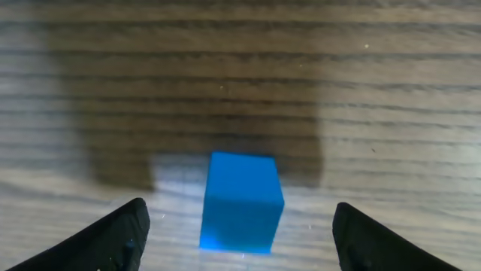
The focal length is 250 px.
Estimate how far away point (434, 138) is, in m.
0.101
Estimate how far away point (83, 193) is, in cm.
10.8
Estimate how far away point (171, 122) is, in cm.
9.4
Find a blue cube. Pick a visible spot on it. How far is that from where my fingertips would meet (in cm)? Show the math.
Where the fingertips would meet: at (240, 213), depth: about 9.9 cm
Blue cube: at (242, 202), depth: about 8.0 cm
Ahead = object depth - fingertip depth = 8.0 - 9.9 = -1.9 cm
Right of the fingertips: about 0.1 cm
Down from the fingertips: about -0.9 cm
Distance = sqrt(ahead^2 + right^2 + down^2) = sqrt((-1.9)^2 + 0.1^2 + (-0.9)^2) = 2.1 cm
